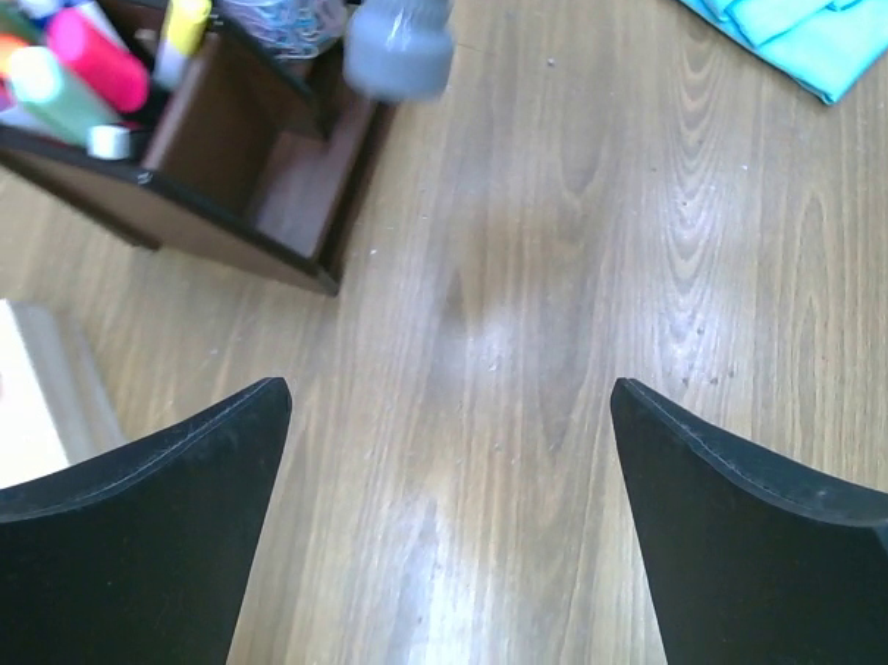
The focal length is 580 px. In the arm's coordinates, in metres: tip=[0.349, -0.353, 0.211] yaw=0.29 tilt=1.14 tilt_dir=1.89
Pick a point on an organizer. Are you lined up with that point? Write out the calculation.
Organizer: at (250, 176)
Going straight down, the gripper lands at: (486, 438)
Offset right in the picture: about -0.122 m
Offset up in the picture: about 0.136 m
Picture right, in the arm's axes = (cos(yaw), sin(yaw)) = (cos(0.29), sin(0.29)) = (0.958, 0.286)
Picture up, in the arm's axes = (-sin(yaw), cos(yaw)) = (-0.286, 0.958)
Move = offset right * picture right + offset up * picture up = -0.122 * (0.958, 0.286) + 0.136 * (-0.286, 0.958) = (-0.156, 0.095) m
New position = tip + move = (0.349, -0.353) + (-0.156, 0.095) = (0.193, -0.258) m
Distance to move = sqrt((-0.156)^2 + 0.095^2) = 0.183 m
Lined up (within 0.02 m)? 0.183 >= 0.02, so no
